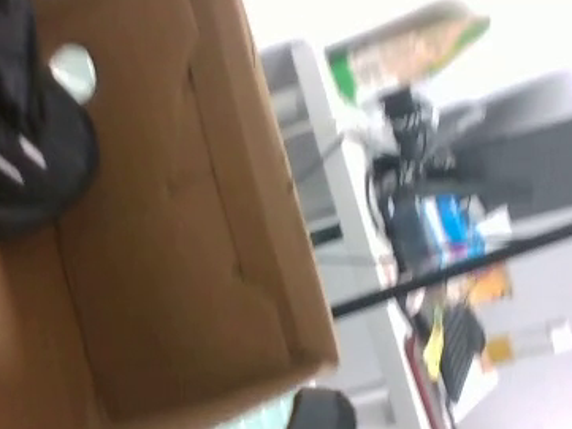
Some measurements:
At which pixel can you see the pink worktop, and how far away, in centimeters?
Not in view
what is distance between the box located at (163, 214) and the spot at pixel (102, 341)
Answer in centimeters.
6.7 centimetres
